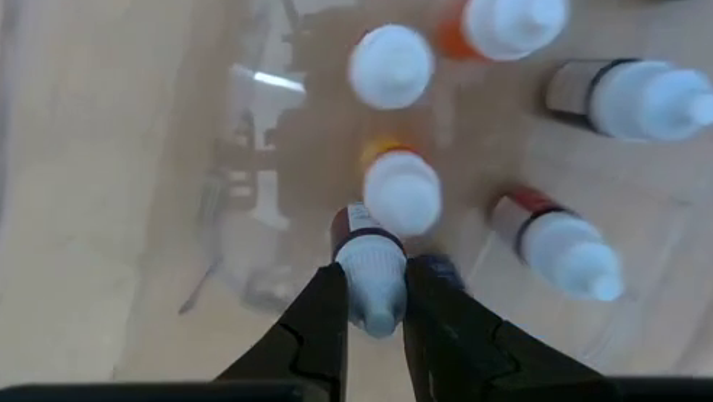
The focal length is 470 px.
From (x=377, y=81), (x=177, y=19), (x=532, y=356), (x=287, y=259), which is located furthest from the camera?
(x=287, y=259)

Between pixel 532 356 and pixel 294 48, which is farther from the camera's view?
pixel 294 48

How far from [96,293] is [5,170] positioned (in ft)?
0.157

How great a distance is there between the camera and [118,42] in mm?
127

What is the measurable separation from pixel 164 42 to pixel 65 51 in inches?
1.15

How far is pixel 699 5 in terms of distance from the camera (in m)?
0.130

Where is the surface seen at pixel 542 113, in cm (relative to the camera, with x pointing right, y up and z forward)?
(5.3, 2.5, 13.7)

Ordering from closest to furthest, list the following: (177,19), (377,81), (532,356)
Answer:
(532,356) < (377,81) < (177,19)

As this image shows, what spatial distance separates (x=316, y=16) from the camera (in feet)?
0.415

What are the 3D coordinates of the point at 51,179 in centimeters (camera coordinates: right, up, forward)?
(-9.5, 0.7, 13.8)

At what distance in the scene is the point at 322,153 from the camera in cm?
13.8

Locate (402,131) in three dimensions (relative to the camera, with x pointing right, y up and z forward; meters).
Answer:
(0.013, 0.020, 0.137)

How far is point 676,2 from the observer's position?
0.129 metres

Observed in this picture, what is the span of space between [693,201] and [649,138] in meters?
0.058

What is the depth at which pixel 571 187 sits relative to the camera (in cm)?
14.4

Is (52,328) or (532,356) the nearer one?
(532,356)

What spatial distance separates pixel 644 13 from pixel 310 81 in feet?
0.301

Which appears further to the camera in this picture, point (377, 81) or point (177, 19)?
point (177, 19)

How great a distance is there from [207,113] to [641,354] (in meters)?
0.161

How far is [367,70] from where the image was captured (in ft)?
0.325

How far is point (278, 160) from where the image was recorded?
0.453 ft

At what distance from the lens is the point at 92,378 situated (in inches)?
6.31
